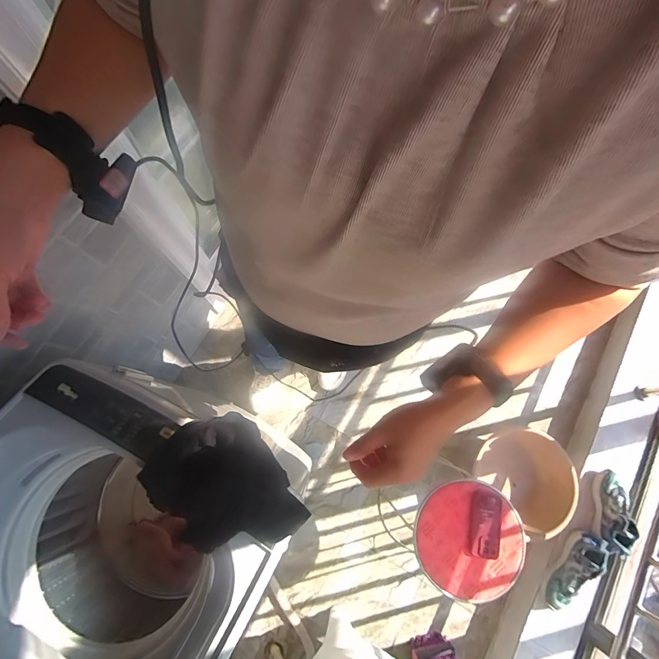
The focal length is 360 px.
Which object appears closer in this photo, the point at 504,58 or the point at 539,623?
the point at 504,58

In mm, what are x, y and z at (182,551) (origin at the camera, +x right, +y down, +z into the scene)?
(-373, 562, 916)

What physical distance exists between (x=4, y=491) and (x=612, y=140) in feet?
2.774

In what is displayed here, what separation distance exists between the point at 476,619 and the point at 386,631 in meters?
0.311

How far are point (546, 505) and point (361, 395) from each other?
2.388 ft

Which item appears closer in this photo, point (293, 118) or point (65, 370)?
point (293, 118)

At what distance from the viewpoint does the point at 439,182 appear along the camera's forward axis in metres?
0.202

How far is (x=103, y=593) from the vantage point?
2.544 ft

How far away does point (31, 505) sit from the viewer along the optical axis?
642mm

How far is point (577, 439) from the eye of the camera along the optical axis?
4.366 ft

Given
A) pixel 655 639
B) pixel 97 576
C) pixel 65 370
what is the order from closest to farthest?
pixel 65 370
pixel 97 576
pixel 655 639

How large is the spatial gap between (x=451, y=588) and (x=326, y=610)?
51.7 centimetres

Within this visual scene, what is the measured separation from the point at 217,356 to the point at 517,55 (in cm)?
137.6

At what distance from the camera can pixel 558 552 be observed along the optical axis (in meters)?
1.142

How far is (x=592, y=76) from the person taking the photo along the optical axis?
0.149m

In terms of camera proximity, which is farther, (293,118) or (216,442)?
(216,442)

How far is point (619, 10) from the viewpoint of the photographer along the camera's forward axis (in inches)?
5.34

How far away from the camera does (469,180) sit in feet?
0.623

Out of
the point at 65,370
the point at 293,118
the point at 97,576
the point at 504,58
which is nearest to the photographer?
the point at 504,58

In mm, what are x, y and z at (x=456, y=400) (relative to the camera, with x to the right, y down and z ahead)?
(125, 70, 355)

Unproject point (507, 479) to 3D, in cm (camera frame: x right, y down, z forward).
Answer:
(64.7, 54.5, 131.7)

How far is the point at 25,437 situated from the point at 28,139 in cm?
49.6

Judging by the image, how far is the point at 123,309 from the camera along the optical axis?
0.902 metres
